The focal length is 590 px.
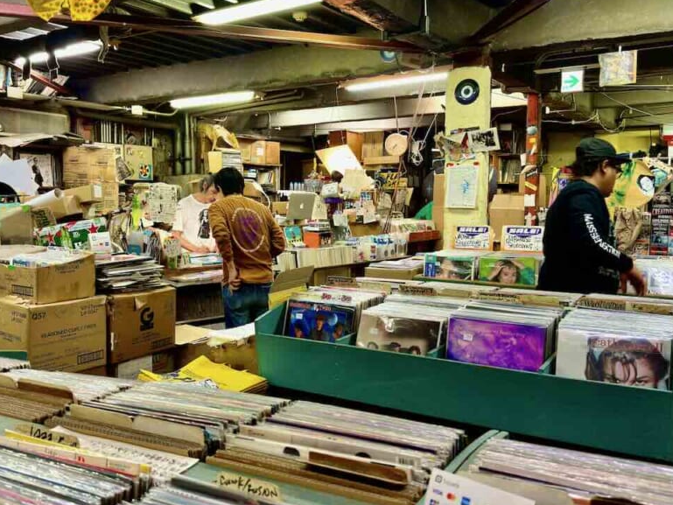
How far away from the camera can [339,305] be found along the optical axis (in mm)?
2118

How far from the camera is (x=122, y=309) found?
3.18 meters

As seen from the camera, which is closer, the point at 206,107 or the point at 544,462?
the point at 544,462

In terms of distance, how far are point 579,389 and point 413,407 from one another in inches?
17.9

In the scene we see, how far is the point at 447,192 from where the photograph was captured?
18.2ft

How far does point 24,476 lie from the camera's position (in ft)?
3.36

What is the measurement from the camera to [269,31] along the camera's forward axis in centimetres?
453

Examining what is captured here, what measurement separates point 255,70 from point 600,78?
4.02 meters

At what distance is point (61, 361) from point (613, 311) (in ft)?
8.17

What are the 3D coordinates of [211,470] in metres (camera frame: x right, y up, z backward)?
(-0.23, -0.40, -1.08)

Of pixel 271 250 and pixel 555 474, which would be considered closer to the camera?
pixel 555 474

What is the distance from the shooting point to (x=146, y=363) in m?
3.35

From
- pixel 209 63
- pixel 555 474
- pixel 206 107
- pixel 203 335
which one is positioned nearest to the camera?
pixel 555 474

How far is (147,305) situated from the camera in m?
3.31

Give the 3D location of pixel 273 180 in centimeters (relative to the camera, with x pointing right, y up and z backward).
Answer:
(-116, 132, -1078)

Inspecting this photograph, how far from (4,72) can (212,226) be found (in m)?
5.55

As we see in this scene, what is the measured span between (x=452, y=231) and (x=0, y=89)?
597 centimetres

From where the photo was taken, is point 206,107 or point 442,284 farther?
point 206,107

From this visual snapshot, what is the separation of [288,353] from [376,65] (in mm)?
5333

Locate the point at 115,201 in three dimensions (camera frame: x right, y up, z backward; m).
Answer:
(-3.20, 0.73, -8.38)

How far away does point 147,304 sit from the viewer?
3.31 metres

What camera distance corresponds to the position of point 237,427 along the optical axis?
124cm

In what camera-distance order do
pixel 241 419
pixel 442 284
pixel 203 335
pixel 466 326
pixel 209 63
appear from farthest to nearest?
pixel 209 63
pixel 203 335
pixel 442 284
pixel 466 326
pixel 241 419
